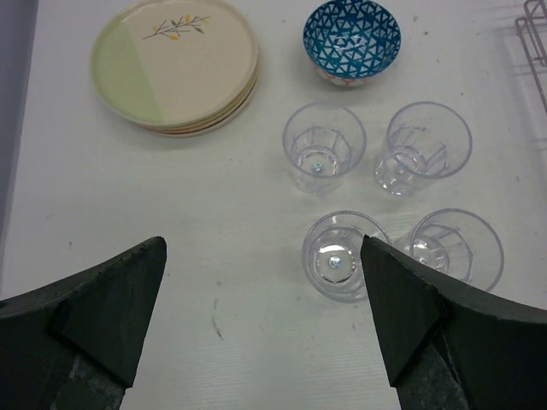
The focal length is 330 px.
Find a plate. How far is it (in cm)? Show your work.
Pixel: (172, 61)
Edge pixels: (90, 64), (256, 64)
Apparent size = 256 - 90 = 166 px
Actual size ≈ 21.2 cm
Distance from the camera = focal length × actual size / apparent size = 330 × 21.2 / 166 = 42.1 cm
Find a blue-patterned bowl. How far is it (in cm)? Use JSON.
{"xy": [352, 36], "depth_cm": 44.4}
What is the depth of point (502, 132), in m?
0.421
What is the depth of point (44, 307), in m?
0.075
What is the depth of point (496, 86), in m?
0.438
